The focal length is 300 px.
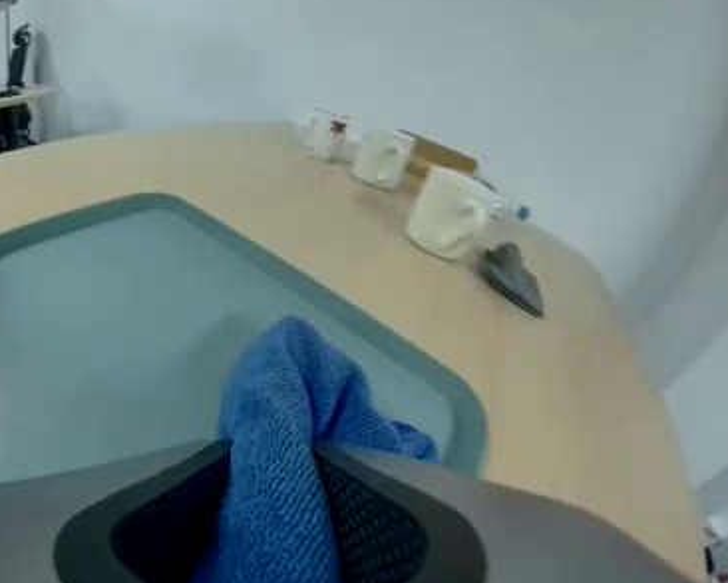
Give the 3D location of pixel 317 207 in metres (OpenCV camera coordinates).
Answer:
(-0.054, -0.102, 0.354)

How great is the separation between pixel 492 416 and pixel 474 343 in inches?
2.73

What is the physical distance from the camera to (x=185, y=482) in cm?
6.0

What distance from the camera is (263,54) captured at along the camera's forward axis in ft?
2.645

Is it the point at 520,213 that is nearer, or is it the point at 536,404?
the point at 536,404

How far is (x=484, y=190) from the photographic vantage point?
32.8 cm

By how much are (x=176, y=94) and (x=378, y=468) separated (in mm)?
1474

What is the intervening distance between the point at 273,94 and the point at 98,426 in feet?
3.512

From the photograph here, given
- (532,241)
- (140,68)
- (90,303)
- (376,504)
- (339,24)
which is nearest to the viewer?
(376,504)

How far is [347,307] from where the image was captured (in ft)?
0.680

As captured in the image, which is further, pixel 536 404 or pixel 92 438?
pixel 536 404

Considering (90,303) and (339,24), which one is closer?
(90,303)

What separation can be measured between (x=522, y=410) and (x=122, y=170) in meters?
0.477

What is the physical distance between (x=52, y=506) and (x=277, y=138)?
27.52 inches

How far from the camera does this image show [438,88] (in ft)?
2.364

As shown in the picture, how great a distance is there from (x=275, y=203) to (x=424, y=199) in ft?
0.559

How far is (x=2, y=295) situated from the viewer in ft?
0.332

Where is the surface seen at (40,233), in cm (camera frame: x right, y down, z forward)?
(-24.5, -4.8, 14.4)

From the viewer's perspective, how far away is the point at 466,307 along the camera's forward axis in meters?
0.291

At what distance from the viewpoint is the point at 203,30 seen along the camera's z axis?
810 millimetres

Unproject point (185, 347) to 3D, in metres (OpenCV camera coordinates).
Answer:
(-0.097, 0.032, 0.144)

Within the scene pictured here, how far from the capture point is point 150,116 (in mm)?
1050

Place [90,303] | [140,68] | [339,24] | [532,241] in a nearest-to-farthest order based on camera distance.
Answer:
[90,303]
[532,241]
[339,24]
[140,68]
